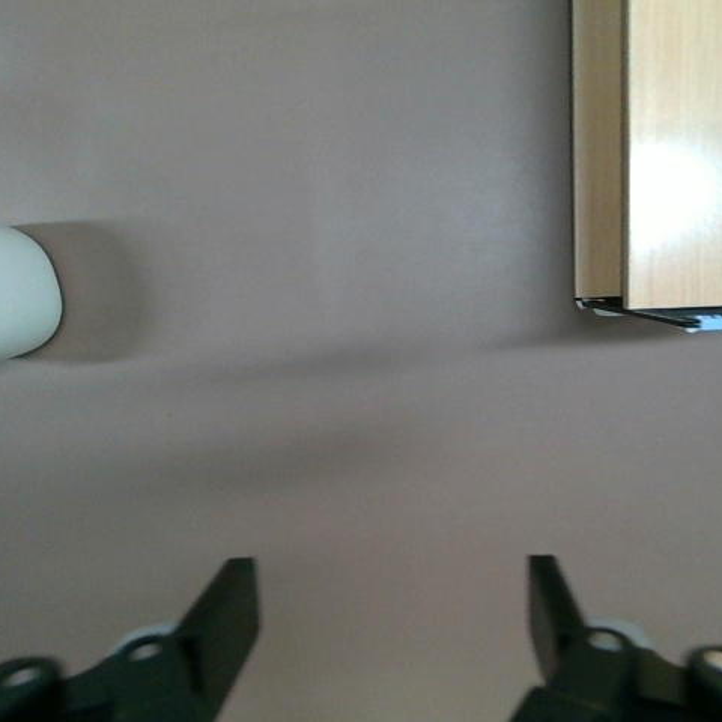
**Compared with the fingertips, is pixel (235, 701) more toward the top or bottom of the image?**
Bottom

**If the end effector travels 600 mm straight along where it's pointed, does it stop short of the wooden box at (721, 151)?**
No

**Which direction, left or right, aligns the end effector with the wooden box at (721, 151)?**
right

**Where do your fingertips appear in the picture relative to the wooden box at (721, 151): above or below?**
Below

